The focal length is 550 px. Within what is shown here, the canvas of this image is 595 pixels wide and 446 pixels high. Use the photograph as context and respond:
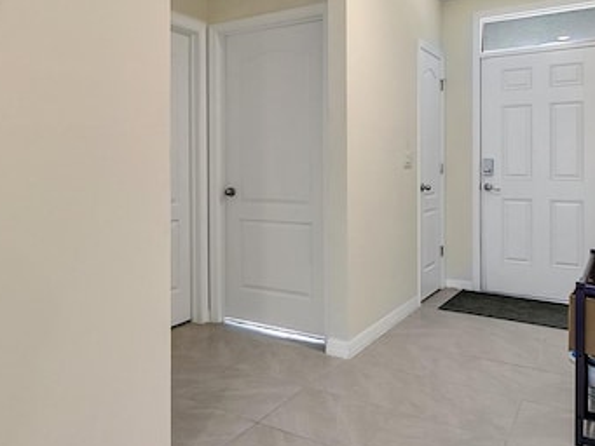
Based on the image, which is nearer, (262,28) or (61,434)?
(61,434)

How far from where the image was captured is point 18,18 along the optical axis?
1.31 m

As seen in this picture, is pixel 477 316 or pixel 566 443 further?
pixel 477 316

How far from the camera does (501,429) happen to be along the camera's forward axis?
2462 millimetres

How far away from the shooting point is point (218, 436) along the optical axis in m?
2.32

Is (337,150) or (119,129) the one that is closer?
(119,129)

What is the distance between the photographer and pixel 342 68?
3.03 m

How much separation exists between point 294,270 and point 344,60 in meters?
1.40

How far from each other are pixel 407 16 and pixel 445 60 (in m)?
0.95

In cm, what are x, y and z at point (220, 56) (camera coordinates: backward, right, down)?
(-370, -54, -116)

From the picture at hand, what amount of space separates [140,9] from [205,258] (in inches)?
93.2

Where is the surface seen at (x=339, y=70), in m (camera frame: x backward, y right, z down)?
(-3.04, 0.23, -0.86)

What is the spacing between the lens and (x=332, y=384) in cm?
287

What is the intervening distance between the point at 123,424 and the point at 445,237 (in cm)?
369

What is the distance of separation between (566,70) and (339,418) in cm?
329

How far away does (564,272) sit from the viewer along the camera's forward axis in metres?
4.51

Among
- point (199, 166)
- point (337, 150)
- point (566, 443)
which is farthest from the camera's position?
point (199, 166)

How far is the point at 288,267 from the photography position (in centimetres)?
368

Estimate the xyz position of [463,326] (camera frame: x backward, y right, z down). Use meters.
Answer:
(-3.85, 1.08, 0.67)

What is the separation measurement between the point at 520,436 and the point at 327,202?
145 centimetres

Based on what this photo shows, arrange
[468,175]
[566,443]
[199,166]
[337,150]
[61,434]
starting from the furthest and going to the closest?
[468,175]
[199,166]
[337,150]
[566,443]
[61,434]

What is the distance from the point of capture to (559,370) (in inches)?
123

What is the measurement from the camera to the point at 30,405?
144 centimetres
